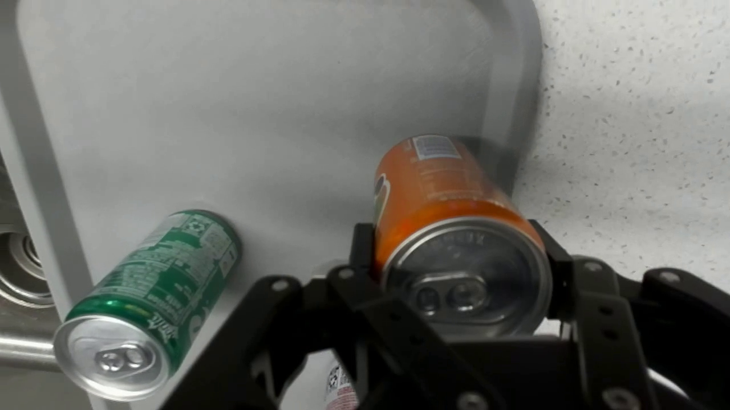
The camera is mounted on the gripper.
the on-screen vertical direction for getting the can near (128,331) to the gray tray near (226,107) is up
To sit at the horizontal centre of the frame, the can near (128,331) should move right.
